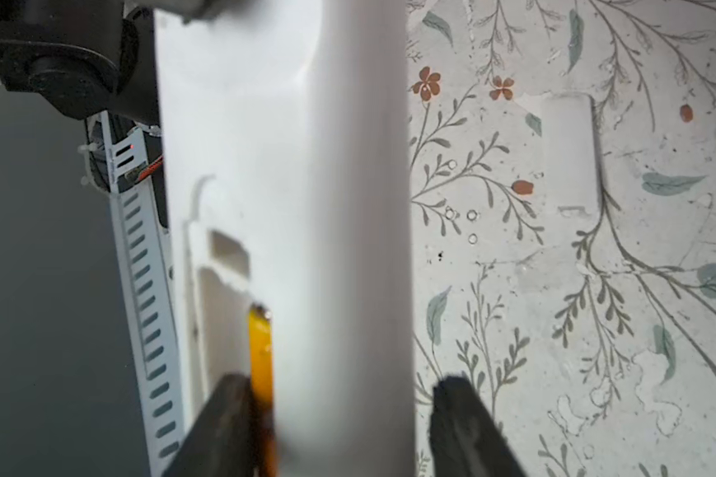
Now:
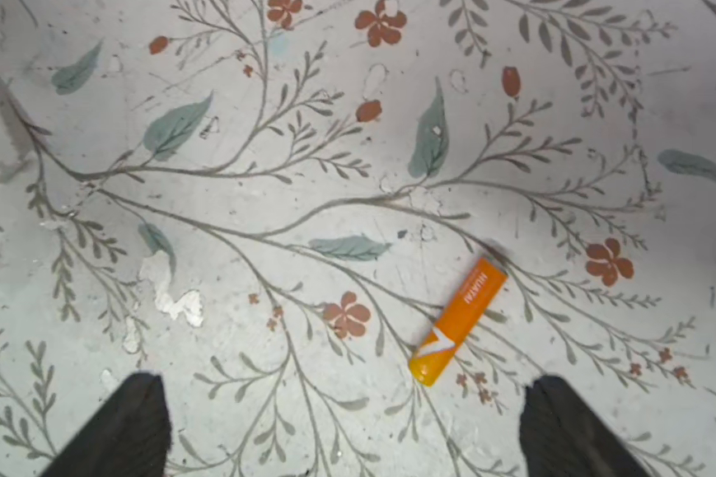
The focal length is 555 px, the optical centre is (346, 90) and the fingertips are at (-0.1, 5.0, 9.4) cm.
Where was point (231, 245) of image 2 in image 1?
out of view
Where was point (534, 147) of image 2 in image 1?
out of view
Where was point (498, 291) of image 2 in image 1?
out of view
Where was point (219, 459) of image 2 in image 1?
out of view
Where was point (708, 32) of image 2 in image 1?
out of view
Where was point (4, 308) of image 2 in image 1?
[512, 293]
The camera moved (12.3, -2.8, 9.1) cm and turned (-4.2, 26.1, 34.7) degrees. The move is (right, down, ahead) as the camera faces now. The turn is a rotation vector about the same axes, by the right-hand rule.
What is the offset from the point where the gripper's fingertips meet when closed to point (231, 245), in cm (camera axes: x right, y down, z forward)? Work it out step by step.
Same point in image 1: out of view, so can't triangulate
Estimated depth: about 20.0 cm
Right of the camera: about -4.2 cm
Down from the camera: about 5.2 cm
From the fingertips = (right, down, depth) - fingertips = (-4.2, 5.2, 20.0) - (-0.1, 5.0, 9.4) = (-4.1, 0.2, 10.6) cm
Is that point where the fingertips would close? no
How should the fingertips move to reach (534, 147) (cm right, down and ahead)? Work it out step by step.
Same point in image 1: out of view, so can't triangulate
Estimated depth: about 18.5 cm
Right of the camera = (x - centre x) * depth / focal length = (534 - 346) * 18.5 / 555 = 6.3 cm
Down from the camera = (y - centre y) * depth / focal length = (147 - 90) * 18.5 / 555 = 1.9 cm
From the fingertips = (right, down, depth) - fingertips = (6.3, 1.9, 18.5) - (-0.1, 5.0, 9.4) = (6.4, -3.1, 9.1) cm
Is that point where the fingertips would close? no
